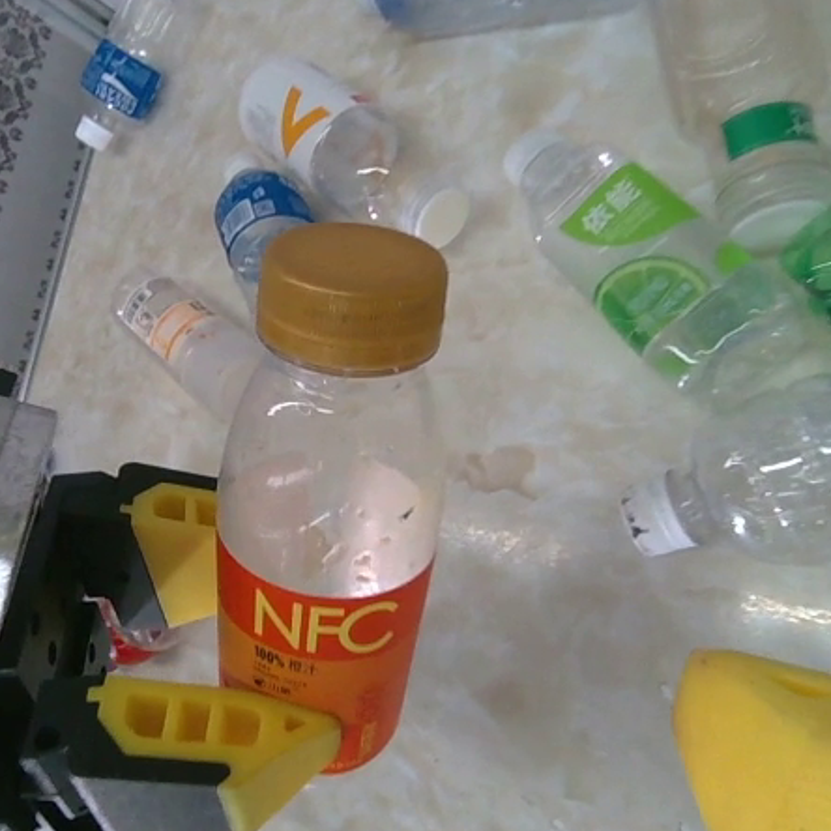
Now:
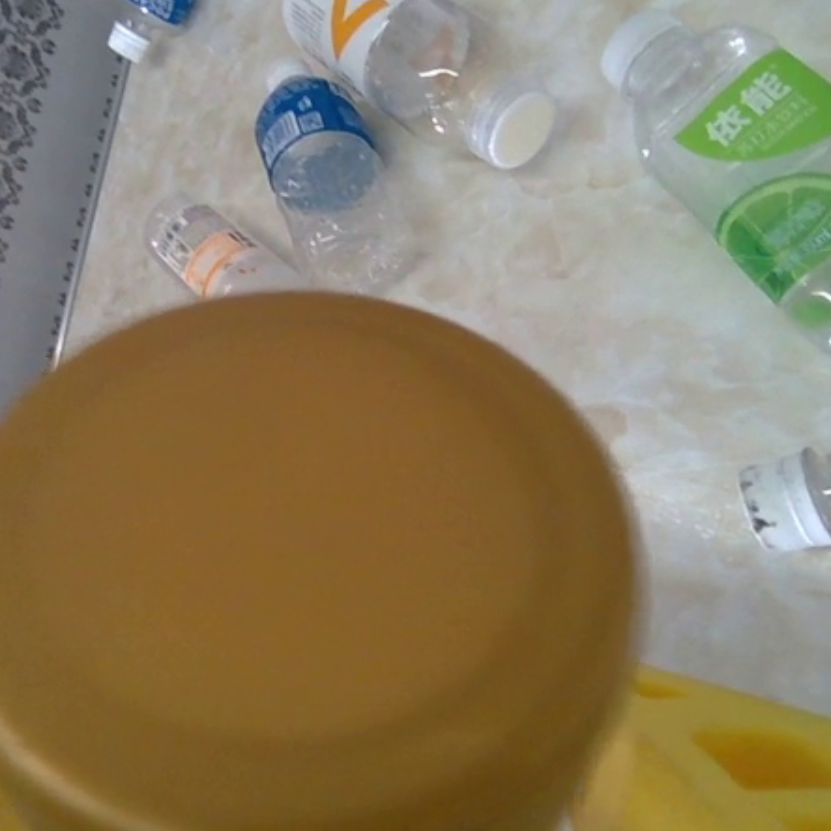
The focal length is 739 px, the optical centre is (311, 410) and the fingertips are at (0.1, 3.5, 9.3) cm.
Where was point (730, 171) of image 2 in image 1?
[601, 253]
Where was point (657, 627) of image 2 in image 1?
[567, 630]
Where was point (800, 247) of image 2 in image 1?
[653, 312]
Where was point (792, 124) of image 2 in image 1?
[643, 219]
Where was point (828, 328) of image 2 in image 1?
[678, 375]
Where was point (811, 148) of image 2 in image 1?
[657, 237]
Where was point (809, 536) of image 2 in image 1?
[674, 540]
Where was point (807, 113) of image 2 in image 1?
[653, 211]
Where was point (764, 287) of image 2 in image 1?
[630, 343]
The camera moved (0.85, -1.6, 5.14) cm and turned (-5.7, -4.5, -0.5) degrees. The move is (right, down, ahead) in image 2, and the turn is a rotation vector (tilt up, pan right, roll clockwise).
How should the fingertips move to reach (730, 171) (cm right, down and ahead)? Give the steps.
Same point in image 1: (601, 253)
Lens distortion: small
Corrected for the turn = (601, 253) rotated by (5.7, 4.5, 0.5) degrees = (681, 170)
Shift in x = 681 - 730 = -49 px
Pixels from centre = 681 - 311 = 370 px
Depth = (focal length * move right - pixels from centre * move ahead) / shift = (739 * 0.85 - 370 * 5.14) / (-49) = (628.15 - 1901.8) / (-49) = -1273.65 / (-49) = 26.0 cm
Right of the camera: about 15.0 cm
Down from the camera: about -8.5 cm
Offset = (right, down, depth) - fingertips = (15.0, -8.5, 26.0) - (0.1, 3.5, 9.3) = (14.9, -12.0, 16.7) cm
If I closed now, would that point be between the fingertips? no
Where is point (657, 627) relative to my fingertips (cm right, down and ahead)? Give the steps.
Same point in image 1: (567, 630)
Lens distortion: small
Corrected for the turn = (567, 630) rotated by (5.7, 4.5, 0.5) degrees = (625, 560)
Shift in y = 560 - 627 = -67 px
Pixels from centre = 560 - 410 = 150 px
Depth = (focal length * move down - pixels from centre * move ahead) / shift = (739 * (-1.6) - 150 * 5.14) / (-67) = (-1182.4 - 771) / (-67) = -1953.4 / (-67) = 29.2 cm
Right of the camera: about 13.8 cm
Down from the camera: about 8.7 cm
Offset = (right, down, depth) - fingertips = (13.8, 8.7, 29.2) - (0.1, 3.5, 9.3) = (13.7, 5.2, 19.9) cm
If I closed now, would that point be between the fingertips? no
